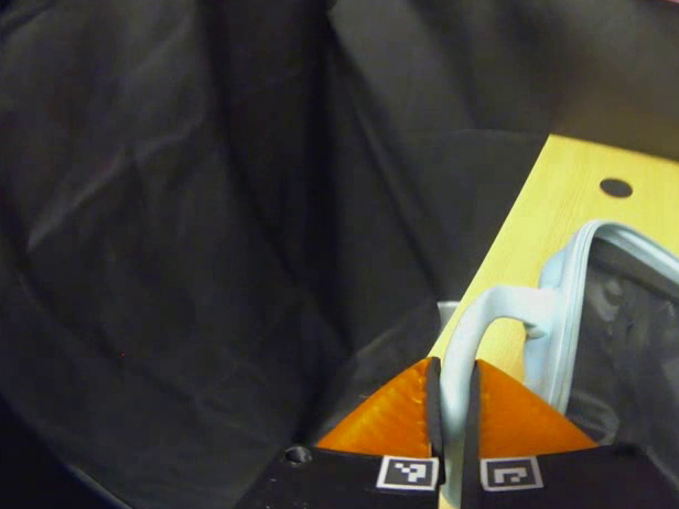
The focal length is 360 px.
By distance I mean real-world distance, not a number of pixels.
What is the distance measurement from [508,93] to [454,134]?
0.148 metres

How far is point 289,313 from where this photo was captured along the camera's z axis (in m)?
0.665

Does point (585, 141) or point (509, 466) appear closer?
point (509, 466)

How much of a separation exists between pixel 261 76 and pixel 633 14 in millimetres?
554

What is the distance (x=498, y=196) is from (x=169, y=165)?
61.8cm

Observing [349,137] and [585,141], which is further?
[349,137]

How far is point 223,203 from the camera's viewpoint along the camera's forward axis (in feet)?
1.626

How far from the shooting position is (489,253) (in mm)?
406

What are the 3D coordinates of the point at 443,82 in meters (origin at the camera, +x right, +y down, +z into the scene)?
(0.166, -0.347, 0.536)

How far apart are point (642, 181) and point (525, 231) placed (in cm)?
24.4

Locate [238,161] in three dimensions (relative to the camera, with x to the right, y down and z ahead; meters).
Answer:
(-0.157, -0.146, 0.495)

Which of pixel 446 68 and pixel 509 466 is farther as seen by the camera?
pixel 446 68

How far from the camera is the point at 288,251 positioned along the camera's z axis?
2.068 ft

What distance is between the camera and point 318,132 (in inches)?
23.61

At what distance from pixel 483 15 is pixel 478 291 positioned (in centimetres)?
47.7

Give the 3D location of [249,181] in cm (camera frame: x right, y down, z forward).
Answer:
(-14.3, -12.0, 52.3)

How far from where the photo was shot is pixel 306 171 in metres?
0.610

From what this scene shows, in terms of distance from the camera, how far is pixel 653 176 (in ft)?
1.264

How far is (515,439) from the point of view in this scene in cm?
7.8

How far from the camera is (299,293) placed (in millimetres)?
678

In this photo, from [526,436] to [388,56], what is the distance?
0.653m

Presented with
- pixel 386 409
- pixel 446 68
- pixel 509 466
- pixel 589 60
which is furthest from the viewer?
pixel 446 68

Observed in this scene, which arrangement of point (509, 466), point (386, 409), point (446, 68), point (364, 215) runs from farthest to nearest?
point (364, 215)
point (446, 68)
point (386, 409)
point (509, 466)
